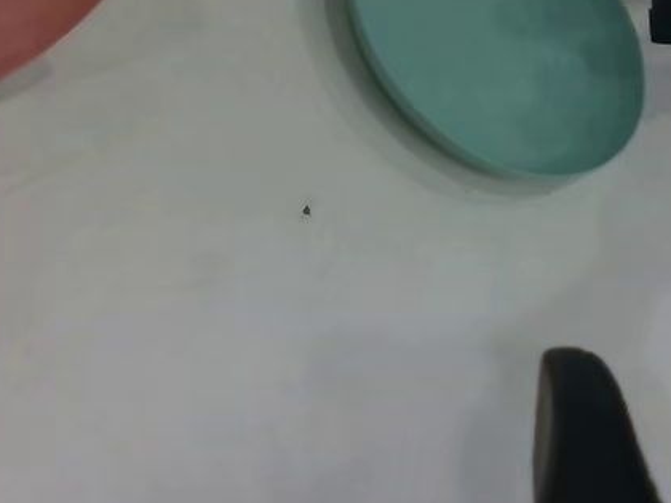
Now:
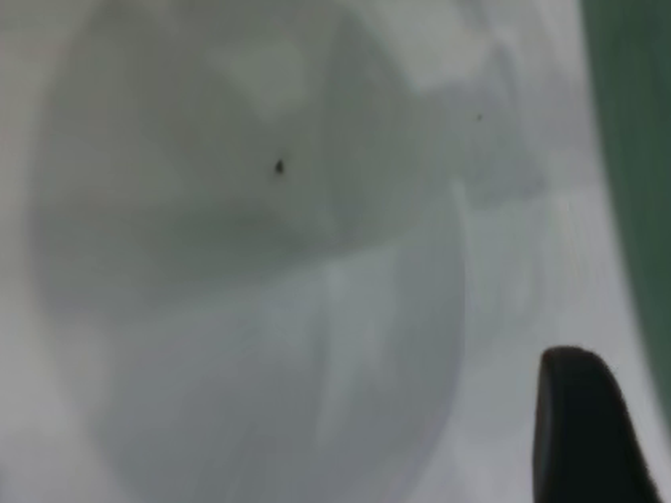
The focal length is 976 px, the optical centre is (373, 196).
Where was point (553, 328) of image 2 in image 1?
[591, 309]
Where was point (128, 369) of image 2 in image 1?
[204, 379]
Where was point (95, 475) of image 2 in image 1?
[189, 454]
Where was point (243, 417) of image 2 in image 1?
[301, 406]
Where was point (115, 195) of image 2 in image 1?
[179, 260]
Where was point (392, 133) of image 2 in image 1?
[406, 176]
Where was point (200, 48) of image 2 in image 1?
[231, 145]
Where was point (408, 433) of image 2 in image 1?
[452, 407]
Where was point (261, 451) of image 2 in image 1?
[320, 429]
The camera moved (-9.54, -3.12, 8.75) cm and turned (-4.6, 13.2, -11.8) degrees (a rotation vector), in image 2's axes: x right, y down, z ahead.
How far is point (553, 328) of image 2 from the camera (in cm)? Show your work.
Match in image 1: (591, 309)
Lens distortion: small
Without the rotation = (591, 309) rotated by (4.6, -13.2, 11.8) degrees = (345, 247)
Shift in x = 345 - 553 = -208 px
Pixels from centre = 345 - 373 = -28 px
Depth = (focal length · move right - pixels from centre · move ahead) / shift = (976 · (-9.54) - (-28) · 8.75) / (-208) = (-9311.04 - (-245)) / (-208) = -9066.04 / (-208) = 43.6 cm
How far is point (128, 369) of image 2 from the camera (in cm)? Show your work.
Match in image 1: (204, 379)
Lens distortion: small
Without the rotation = (204, 379) rotated by (4.6, -13.2, 11.8) degrees = (-66, 245)
Shift in x = -66 - 128 = -194 px
Pixels from centre = -66 - 373 = -439 px
Depth = (focal length · move right - pixels from centre · move ahead) / shift = (976 · (-9.54) - (-439) · 8.75) / (-194) = (-9311.04 - (-3841.25)) / (-194) = -5469.79 / (-194) = 28.2 cm
